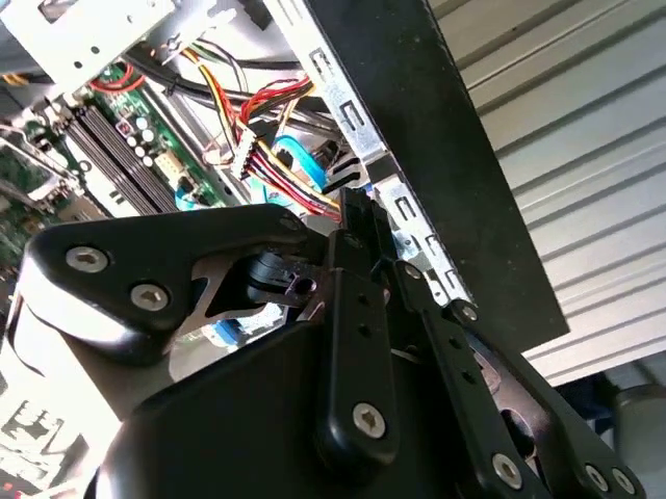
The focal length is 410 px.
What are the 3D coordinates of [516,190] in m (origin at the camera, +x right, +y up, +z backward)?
(0.163, 0.050, -0.362)

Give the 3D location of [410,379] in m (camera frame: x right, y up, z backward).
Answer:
(0.017, -0.028, -0.088)

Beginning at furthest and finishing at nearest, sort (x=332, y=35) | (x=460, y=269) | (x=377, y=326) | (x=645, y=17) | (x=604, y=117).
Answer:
(x=604, y=117)
(x=645, y=17)
(x=460, y=269)
(x=332, y=35)
(x=377, y=326)

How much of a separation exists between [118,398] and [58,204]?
0.37 meters

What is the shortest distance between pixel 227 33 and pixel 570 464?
12.74 inches

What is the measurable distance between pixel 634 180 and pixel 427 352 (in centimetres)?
36.2

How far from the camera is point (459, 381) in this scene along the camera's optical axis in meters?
0.08

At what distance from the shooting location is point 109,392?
0.213 ft

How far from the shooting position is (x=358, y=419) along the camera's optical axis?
64 millimetres

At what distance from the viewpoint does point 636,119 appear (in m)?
0.33

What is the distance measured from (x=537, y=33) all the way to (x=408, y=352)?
0.30 metres

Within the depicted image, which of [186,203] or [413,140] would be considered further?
[186,203]

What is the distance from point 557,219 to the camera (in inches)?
14.74

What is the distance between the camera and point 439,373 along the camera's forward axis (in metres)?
0.09

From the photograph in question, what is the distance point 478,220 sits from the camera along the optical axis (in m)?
0.18

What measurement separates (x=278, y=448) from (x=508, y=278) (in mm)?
163

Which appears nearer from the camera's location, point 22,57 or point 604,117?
point 22,57

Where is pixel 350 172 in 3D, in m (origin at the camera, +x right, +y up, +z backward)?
(0.012, 0.051, -0.278)

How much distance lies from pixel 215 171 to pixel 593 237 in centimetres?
35.0

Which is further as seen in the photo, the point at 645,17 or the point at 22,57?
the point at 645,17

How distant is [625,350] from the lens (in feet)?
1.47

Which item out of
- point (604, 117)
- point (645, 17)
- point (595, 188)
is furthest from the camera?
point (595, 188)

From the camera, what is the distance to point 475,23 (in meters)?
0.30
